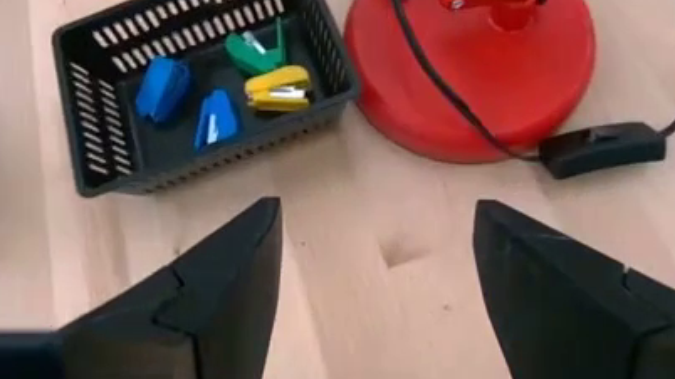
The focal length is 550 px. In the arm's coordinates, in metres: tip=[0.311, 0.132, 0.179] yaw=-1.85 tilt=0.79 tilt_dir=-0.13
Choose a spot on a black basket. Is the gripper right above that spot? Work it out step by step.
Black basket: pixel (135, 156)
Where the gripper would land: (408, 315)
Gap right in the image ≈ -0.162 m
Gap up in the image ≈ 0.095 m
Image right, in the arm's axes = (cos(yaw), sin(yaw)) = (cos(-1.85), sin(-1.85)) = (-0.276, -0.961)
Image up, in the arm's axes = (-sin(yaw), cos(yaw)) = (0.961, -0.276)
Move = gap right × image right + gap up × image up = -0.162 × (-0.276, -0.961) + 0.095 × (0.961, -0.276) = (0.136, 0.129) m
Target = tip + move = (0.311, 0.132) + (0.136, 0.129) = (0.447, 0.261) m
Distance to move = √(0.136² + 0.129²) = 0.187 m
Lined up (within 0.02 m)? 0.187 ≥ 0.02, so no
